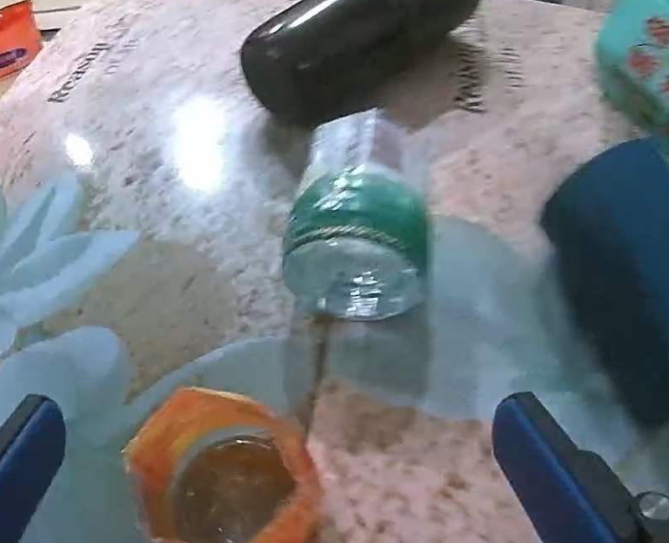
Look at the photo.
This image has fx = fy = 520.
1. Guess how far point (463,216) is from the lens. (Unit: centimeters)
27
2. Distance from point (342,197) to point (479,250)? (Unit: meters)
0.10
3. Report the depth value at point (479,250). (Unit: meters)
0.26
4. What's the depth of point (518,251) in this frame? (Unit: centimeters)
26
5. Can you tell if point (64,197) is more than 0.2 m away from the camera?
Yes
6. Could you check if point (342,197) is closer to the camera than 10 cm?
No
